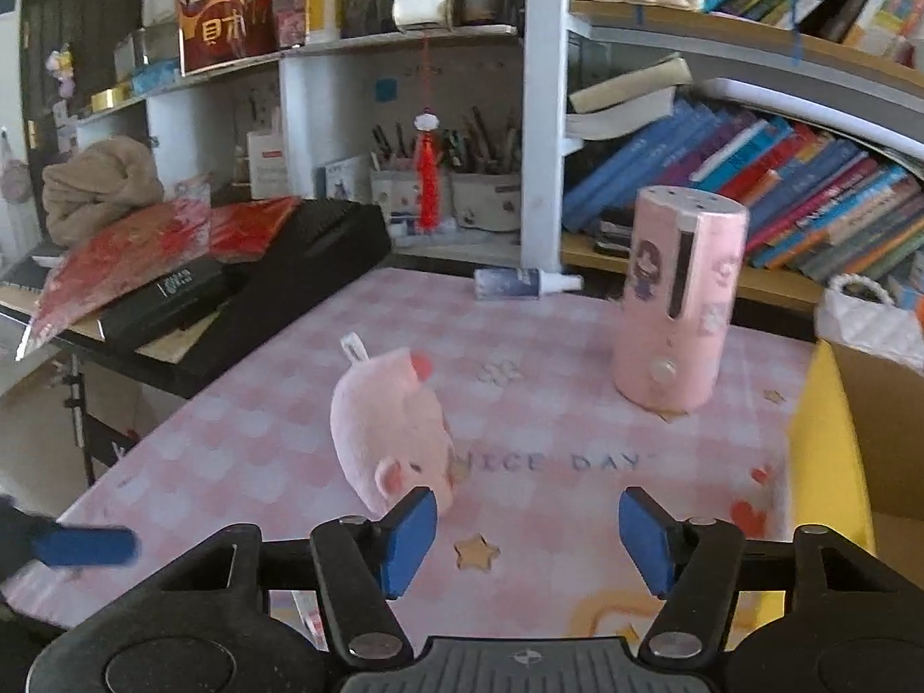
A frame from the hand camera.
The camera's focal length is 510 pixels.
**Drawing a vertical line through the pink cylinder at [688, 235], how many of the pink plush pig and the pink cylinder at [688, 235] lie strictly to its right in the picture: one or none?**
none

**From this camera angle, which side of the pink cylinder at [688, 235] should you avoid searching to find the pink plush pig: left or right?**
right

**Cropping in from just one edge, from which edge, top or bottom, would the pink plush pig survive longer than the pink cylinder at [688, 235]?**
top

